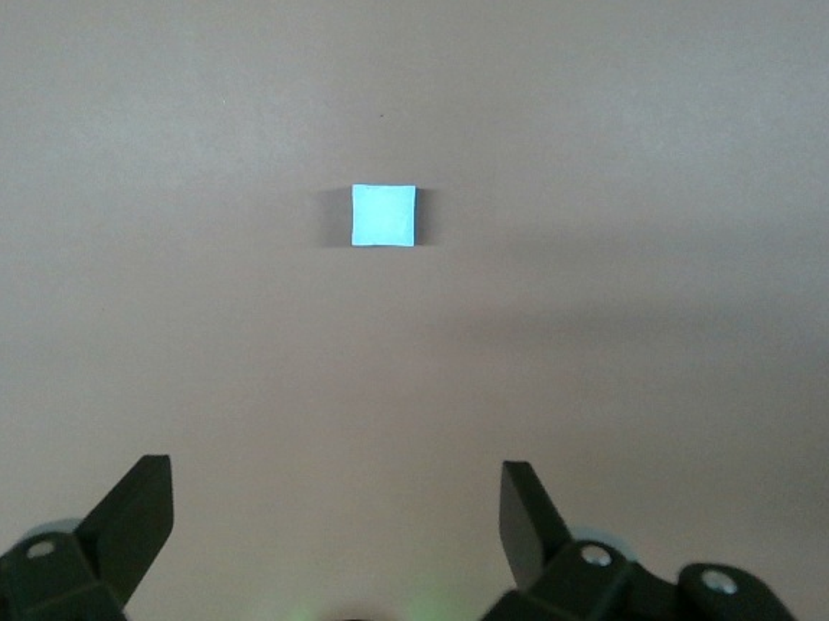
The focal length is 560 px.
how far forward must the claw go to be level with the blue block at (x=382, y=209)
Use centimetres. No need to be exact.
39 centimetres

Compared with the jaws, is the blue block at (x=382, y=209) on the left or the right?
right

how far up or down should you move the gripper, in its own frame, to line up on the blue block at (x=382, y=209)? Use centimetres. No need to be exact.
up 10 centimetres

